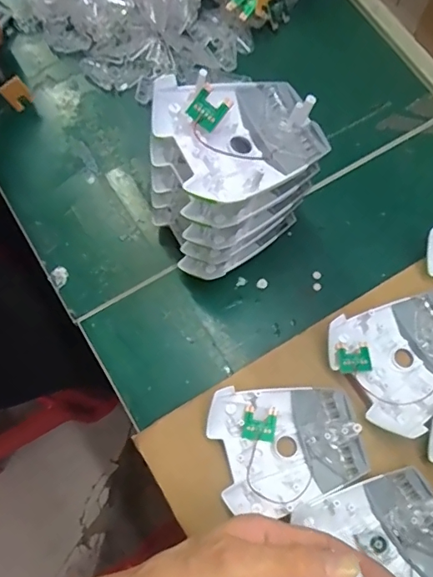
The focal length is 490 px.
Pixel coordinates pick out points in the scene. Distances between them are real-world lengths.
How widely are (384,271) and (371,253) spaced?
0.76 inches

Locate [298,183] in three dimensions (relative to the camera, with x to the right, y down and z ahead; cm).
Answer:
(5.9, -7.4, 36.7)

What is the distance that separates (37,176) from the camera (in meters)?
0.462

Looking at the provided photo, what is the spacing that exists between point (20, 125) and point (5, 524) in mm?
937

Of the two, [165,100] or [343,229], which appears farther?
[343,229]

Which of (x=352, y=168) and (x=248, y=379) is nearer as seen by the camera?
(x=248, y=379)

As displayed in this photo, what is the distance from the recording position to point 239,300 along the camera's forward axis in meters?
0.421

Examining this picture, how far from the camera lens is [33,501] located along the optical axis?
1.038 m

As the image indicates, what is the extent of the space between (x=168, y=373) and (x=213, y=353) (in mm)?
41

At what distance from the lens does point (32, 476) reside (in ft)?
3.439

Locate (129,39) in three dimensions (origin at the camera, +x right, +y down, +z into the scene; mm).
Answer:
(-86, -241, 512)

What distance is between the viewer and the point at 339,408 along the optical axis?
0.369 meters

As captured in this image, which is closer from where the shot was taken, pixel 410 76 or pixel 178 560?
pixel 178 560

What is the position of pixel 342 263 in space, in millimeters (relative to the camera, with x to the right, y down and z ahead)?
(110, -20, 432)

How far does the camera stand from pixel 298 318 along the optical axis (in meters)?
0.415

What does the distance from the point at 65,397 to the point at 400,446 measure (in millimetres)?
691

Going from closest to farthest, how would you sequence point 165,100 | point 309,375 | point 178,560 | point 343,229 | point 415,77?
point 178,560
point 165,100
point 309,375
point 343,229
point 415,77

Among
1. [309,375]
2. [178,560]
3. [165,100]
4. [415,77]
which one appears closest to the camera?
[178,560]

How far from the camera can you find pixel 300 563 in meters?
0.237

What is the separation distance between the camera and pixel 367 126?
482 millimetres

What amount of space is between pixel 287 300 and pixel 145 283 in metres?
0.124

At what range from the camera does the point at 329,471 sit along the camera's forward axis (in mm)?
349

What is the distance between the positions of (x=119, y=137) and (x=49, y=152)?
6.7 cm
